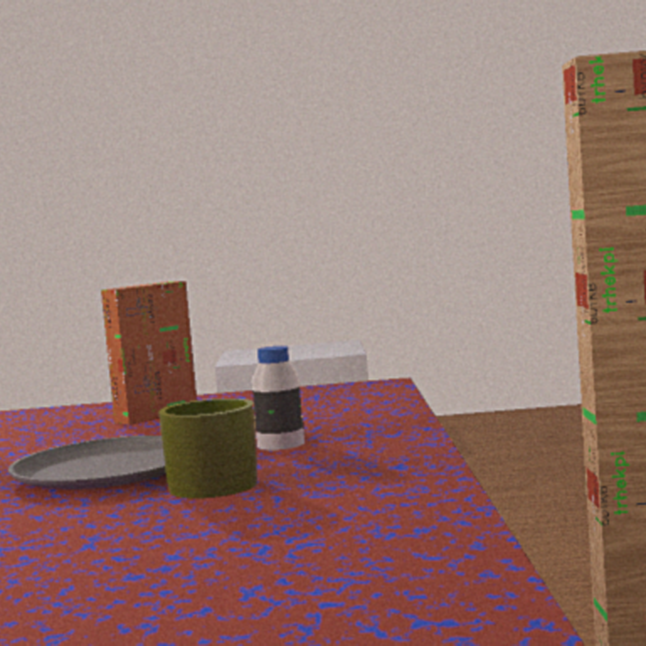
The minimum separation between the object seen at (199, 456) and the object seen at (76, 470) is 9mm.
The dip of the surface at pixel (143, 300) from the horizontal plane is 90°.
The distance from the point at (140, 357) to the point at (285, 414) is 266mm.
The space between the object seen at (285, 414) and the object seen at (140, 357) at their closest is 219mm.
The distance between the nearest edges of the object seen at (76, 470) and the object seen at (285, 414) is 59mm.
